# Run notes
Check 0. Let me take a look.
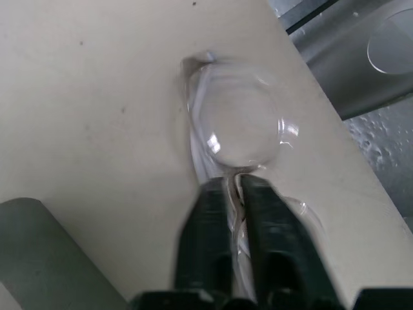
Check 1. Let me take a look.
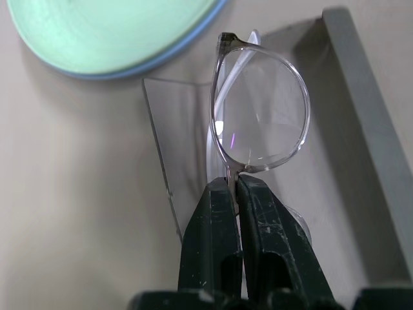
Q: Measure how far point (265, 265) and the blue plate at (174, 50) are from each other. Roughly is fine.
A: That's roughly 15 cm.
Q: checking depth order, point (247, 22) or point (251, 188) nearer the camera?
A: Point (251, 188) is in front.
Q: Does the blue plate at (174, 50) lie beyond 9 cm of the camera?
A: Yes
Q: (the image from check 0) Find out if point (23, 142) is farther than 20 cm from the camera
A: No
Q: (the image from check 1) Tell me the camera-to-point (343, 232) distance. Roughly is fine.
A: Roughly 13 cm.
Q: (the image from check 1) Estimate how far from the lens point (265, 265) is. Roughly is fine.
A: Depth: 6 cm.
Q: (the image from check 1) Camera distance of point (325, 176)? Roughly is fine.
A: I'd estimate 14 cm.
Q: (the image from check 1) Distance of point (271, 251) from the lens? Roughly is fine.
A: Looks like 6 cm.
